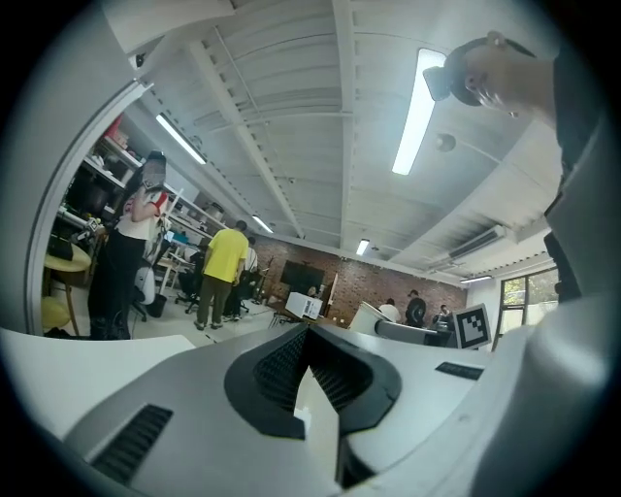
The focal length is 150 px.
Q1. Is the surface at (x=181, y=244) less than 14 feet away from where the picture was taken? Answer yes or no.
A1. Yes

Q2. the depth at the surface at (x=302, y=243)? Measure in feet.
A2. 18.3

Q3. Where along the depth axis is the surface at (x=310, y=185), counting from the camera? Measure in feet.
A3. 9.0

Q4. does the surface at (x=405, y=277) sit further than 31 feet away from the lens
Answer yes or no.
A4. No

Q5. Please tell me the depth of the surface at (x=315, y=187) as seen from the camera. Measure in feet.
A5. 9.0

